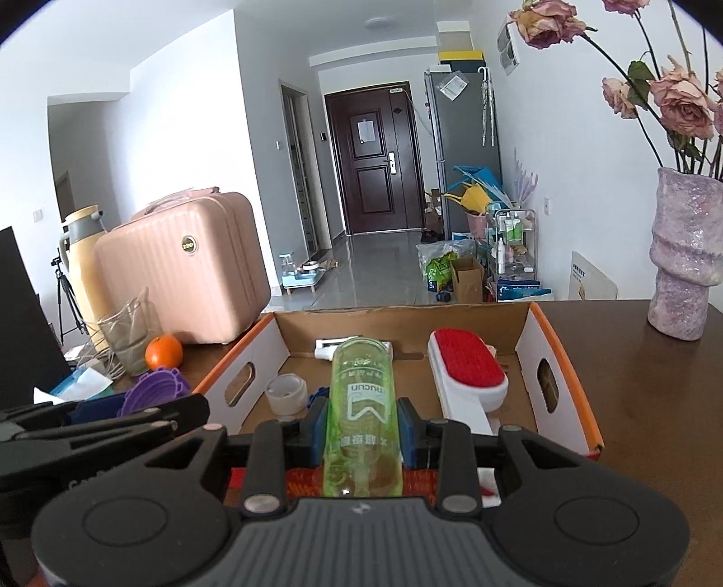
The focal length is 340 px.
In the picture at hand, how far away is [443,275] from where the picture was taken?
2.44 meters

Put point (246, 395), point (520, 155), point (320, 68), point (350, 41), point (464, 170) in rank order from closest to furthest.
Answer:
1. point (246, 395)
2. point (520, 155)
3. point (464, 170)
4. point (350, 41)
5. point (320, 68)

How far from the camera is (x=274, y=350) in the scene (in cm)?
42.2

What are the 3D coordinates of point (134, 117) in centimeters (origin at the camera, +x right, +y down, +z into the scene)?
(-227.5, -208.7, 228.9)

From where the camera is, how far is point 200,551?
0.04m

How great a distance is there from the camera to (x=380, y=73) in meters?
3.56

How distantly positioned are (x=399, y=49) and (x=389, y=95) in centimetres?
70.2

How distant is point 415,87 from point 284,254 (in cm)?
292.4

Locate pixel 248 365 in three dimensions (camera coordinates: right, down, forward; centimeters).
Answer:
(-13.5, 4.6, 38.1)

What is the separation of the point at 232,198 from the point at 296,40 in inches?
155.69

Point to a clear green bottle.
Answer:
(362,407)

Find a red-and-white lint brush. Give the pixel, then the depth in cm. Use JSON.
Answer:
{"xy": [468, 366], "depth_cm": 25.7}

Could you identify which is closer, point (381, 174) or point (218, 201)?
point (218, 201)

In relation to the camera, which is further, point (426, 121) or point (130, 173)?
point (426, 121)

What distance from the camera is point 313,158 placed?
364.6cm

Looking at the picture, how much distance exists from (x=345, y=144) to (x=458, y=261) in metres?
2.92

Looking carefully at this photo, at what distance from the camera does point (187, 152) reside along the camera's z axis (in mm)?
2413

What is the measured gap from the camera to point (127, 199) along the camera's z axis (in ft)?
8.95

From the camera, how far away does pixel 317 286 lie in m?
3.14
